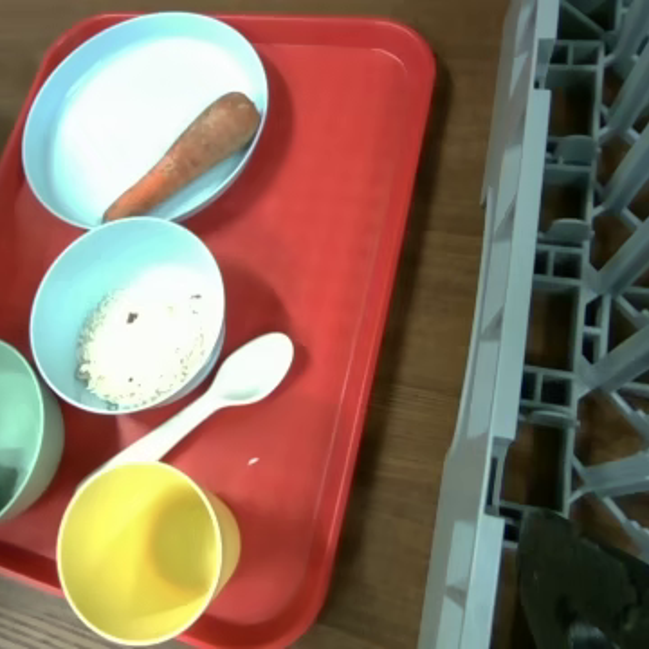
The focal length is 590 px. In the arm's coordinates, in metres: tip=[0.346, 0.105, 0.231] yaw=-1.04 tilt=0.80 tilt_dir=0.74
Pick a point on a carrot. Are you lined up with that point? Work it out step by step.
Carrot: at (222, 128)
Where the gripper would land if it went straight down: (330, 536)
Gap right in the image ≈ -0.058 m
Gap up in the image ≈ 0.251 m
Image right, in the arm's axes = (cos(yaw), sin(yaw)) = (cos(-1.04), sin(-1.04)) = (0.506, -0.862)
Image up, in the arm's axes = (-sin(yaw), cos(yaw)) = (0.862, 0.506)
Move = gap right · image right + gap up · image up = -0.058 · (0.506, -0.862) + 0.251 · (0.862, 0.506) = (0.187, 0.177) m
New position = tip + move = (0.346, 0.105) + (0.187, 0.177) = (0.533, 0.282) m
Length of the move = √(0.187² + 0.177²) = 0.257 m
Lined up (within 0.02 m)? 0.257 ≥ 0.02, so no
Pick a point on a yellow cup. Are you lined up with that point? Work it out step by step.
Yellow cup: at (150, 538)
Where the gripper would land if it went straight down: (330, 536)
Gap right in the image ≈ -0.100 m
Gap up in the image ≈ -0.002 m
Image right, in the arm's axes = (cos(yaw), sin(yaw)) = (cos(-1.04), sin(-1.04)) = (0.506, -0.862)
Image up, in the arm's axes = (-sin(yaw), cos(yaw)) = (0.862, 0.506)
Move = gap right · image right + gap up · image up = -0.100 · (0.506, -0.862) + (-0.002) · (0.862, 0.506) = (-0.052, 0.085) m
New position = tip + move = (0.346, 0.105) + (-0.052, 0.085) = (0.294, 0.190) m
Length of the move = √((-0.052)² + 0.085²) = 0.100 m
Lined up (within 0.02 m)? 0.100 ≥ 0.02, so no
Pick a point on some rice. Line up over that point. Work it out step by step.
Rice: at (146, 336)
Where the gripper would land if it went straight down: (330, 536)
Gap right in the image ≈ -0.107 m
Gap up in the image ≈ 0.116 m
Image right, in the arm's axes = (cos(yaw), sin(yaw)) = (cos(-1.04), sin(-1.04)) = (0.506, -0.862)
Image up, in the arm's axes = (-sin(yaw), cos(yaw)) = (0.862, 0.506)
Move = gap right · image right + gap up · image up = -0.107 · (0.506, -0.862) + 0.116 · (0.862, 0.506) = (0.046, 0.151) m
New position = tip + move = (0.346, 0.105) + (0.046, 0.151) = (0.392, 0.256) m
Length of the move = √(0.046² + 0.151²) = 0.158 m
Lined up before moving (within 0.02 m)? 0.158 ≥ 0.02, so no
